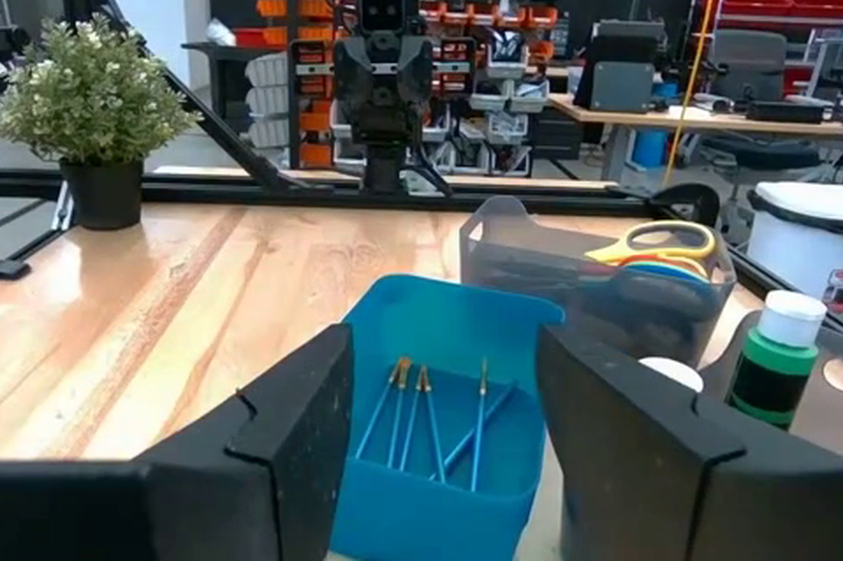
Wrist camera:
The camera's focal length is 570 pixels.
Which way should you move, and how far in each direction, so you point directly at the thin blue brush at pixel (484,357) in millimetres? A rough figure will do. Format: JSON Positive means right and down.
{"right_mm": 59, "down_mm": 165}
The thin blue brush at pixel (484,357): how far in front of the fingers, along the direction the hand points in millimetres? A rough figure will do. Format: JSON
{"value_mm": 261}
